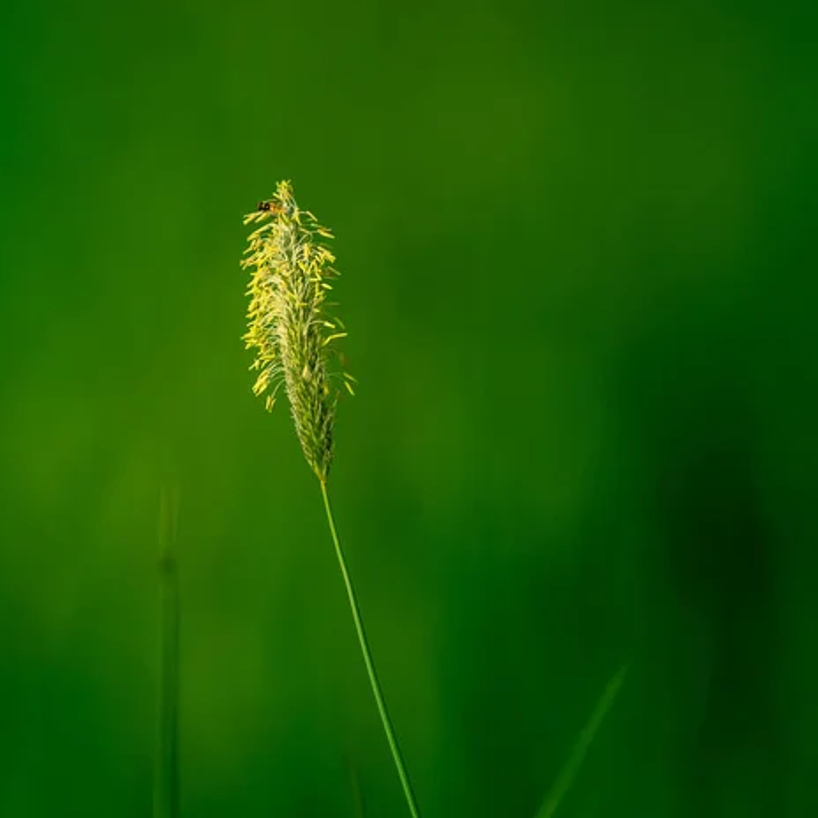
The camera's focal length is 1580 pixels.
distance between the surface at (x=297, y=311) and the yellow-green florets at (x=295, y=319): 2mm
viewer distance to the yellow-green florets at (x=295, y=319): 300mm
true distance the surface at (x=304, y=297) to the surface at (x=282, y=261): 9mm
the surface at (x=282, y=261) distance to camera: 305mm
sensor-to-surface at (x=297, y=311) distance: 300mm
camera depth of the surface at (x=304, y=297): 301mm
